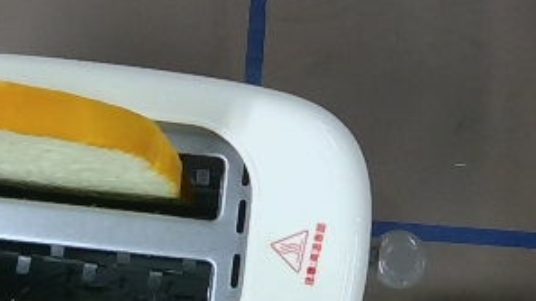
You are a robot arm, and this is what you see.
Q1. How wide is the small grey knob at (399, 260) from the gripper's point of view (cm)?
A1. Roughly 2.3 centimetres.

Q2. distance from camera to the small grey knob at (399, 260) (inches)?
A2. The depth is 14.0 inches.

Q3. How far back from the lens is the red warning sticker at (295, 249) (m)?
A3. Close to 0.333 metres.

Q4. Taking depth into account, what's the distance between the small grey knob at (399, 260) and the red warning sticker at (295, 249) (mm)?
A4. I'd say 50 millimetres.

